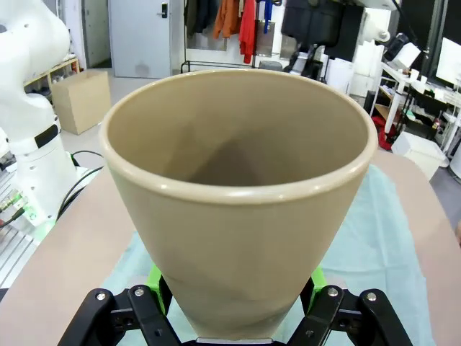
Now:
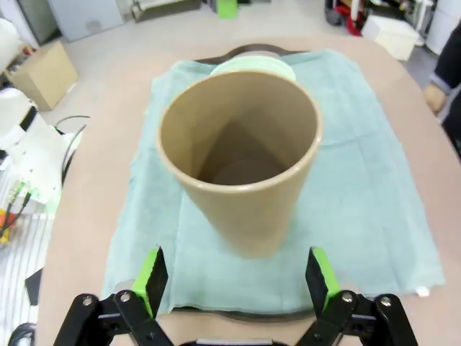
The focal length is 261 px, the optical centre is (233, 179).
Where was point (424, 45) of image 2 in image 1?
[448, 167]
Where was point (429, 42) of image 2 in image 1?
[453, 165]
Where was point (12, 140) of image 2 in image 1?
[23, 149]
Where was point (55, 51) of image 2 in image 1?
[99, 79]
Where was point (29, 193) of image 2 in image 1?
[23, 209]
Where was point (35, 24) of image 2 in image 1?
[91, 45]
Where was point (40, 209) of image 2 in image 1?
[28, 229]
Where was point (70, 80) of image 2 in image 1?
[104, 113]
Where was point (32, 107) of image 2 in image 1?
[54, 126]
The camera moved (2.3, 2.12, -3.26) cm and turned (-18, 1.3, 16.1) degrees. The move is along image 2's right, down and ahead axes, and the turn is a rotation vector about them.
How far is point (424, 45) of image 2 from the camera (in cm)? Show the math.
Match in image 1: (448, 167)
Lens distortion: too large to triangulate
Depth by eye ~ 205.3 cm
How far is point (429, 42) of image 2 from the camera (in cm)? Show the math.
Match in image 1: (453, 165)
Lens distortion: too large to triangulate
Depth by eye ~ 194.3 cm
